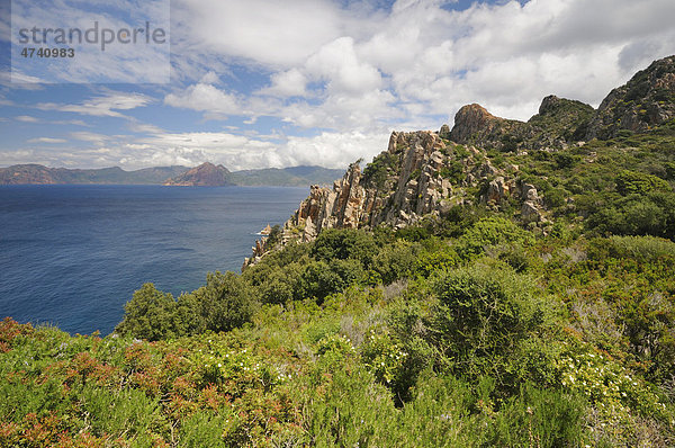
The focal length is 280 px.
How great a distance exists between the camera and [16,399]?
12.6ft

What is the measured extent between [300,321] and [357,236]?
13884 millimetres

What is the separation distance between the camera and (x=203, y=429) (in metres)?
3.87

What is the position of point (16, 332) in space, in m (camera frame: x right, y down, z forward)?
(-7.25, 2.45, 6.22)

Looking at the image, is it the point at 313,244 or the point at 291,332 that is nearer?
the point at 291,332

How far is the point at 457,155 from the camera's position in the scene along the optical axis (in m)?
42.2

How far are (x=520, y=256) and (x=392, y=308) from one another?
10157mm

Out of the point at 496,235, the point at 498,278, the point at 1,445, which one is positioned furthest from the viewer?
the point at 496,235

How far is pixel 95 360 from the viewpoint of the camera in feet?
16.3

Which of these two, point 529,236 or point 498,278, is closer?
point 498,278

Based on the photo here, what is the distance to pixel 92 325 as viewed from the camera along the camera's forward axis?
30000mm

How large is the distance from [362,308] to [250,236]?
70.0 metres

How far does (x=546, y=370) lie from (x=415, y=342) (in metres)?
2.53

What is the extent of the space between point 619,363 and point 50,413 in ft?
34.4

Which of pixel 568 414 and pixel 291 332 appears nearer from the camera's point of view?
pixel 568 414

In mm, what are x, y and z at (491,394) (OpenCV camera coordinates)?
(3167, 3514, 5688)

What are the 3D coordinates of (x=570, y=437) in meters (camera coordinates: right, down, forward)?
(3.49, 3.19, 4.12)

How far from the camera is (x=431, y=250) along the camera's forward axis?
20391mm

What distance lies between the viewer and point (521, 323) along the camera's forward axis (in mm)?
6332

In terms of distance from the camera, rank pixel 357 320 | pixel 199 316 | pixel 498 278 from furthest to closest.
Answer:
1. pixel 199 316
2. pixel 357 320
3. pixel 498 278

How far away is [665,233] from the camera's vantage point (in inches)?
675

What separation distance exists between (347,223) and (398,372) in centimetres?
4170

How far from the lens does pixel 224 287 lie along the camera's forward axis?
677 inches
